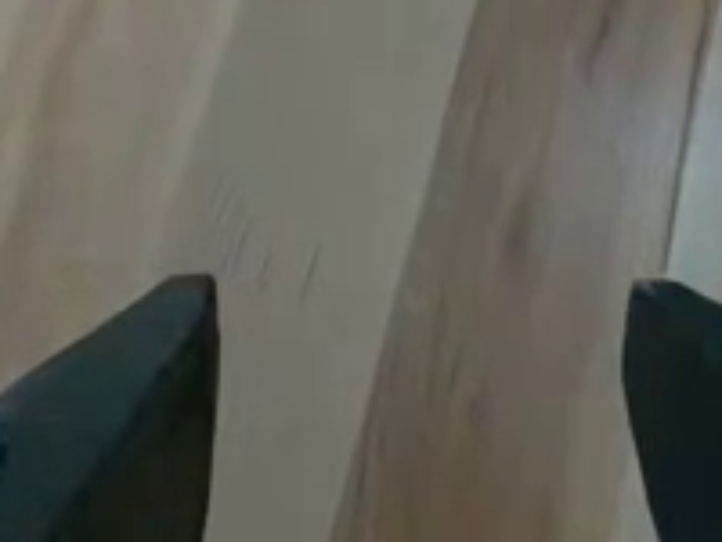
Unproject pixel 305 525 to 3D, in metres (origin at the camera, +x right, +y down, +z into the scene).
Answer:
(-0.009, 0.042, 0.201)

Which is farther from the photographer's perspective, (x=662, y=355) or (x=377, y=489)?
(x=377, y=489)

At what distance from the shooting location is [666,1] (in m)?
0.22

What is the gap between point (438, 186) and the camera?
0.694 feet

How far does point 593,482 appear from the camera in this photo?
0.20 metres

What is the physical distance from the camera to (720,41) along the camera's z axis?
0.21m

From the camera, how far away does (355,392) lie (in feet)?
0.67

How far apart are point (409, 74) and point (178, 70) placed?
1.73 inches

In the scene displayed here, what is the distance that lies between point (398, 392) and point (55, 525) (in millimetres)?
143

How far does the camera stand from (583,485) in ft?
0.65

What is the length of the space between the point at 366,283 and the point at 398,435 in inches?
1.05

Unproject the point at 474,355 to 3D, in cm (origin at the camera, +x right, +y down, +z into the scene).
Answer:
(1.9, 1.4, 20.5)

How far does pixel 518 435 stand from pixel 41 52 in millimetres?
115

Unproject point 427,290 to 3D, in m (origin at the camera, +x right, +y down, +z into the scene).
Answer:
(0.012, 0.003, 0.208)

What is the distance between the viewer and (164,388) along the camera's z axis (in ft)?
0.27

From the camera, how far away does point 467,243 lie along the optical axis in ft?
0.69

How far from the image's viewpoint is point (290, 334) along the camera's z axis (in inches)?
8.19

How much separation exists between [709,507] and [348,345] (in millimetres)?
119

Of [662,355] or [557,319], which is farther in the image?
[557,319]
